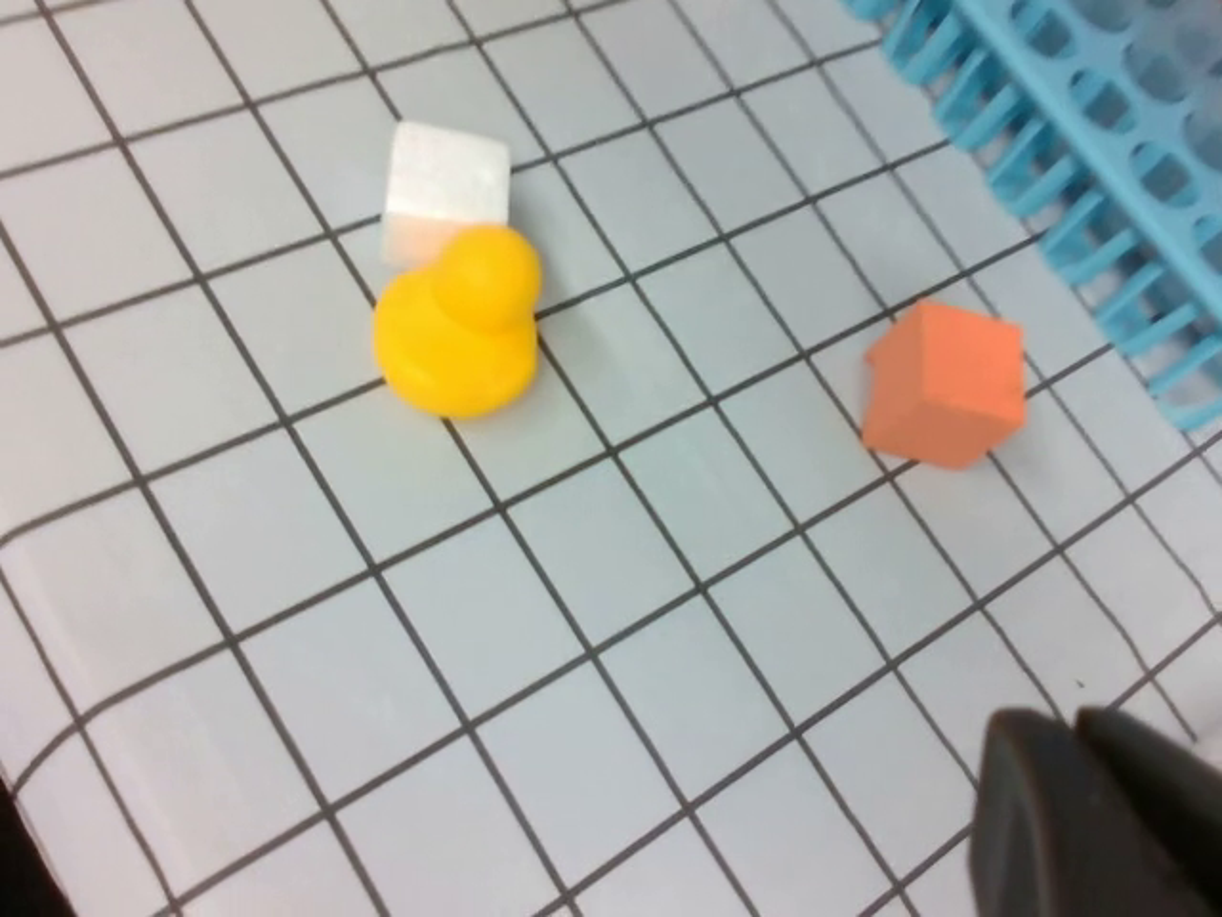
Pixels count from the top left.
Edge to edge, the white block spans 3.4 centimetres.
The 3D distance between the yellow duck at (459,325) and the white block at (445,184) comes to 4.4 centimetres.
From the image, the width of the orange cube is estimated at 5.1 centimetres.
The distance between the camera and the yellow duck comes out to 31.3 centimetres.
